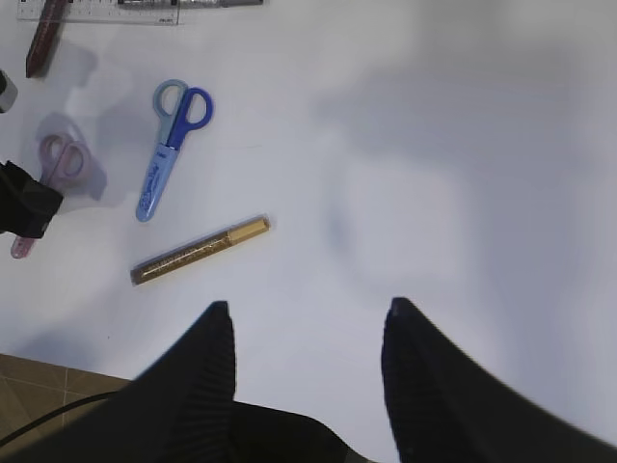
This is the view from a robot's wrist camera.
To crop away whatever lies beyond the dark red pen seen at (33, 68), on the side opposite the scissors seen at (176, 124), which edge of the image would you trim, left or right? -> left
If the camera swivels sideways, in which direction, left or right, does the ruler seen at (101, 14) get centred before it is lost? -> left
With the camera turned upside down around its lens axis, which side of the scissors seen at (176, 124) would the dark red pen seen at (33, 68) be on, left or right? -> right
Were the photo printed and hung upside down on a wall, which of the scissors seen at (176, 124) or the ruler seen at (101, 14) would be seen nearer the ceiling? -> the scissors
